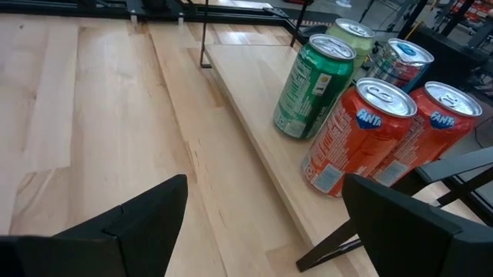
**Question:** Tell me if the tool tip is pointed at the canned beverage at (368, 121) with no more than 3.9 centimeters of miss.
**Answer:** No

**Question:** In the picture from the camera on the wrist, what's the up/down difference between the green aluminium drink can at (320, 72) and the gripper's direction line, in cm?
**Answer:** Up: 3.0 centimeters

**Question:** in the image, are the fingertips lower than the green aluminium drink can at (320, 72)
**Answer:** Yes

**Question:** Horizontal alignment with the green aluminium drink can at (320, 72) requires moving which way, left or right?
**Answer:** Right

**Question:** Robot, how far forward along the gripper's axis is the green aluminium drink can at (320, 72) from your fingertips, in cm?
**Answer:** About 17.7 centimeters

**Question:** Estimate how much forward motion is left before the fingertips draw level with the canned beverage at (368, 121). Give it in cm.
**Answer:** About 10.8 centimeters

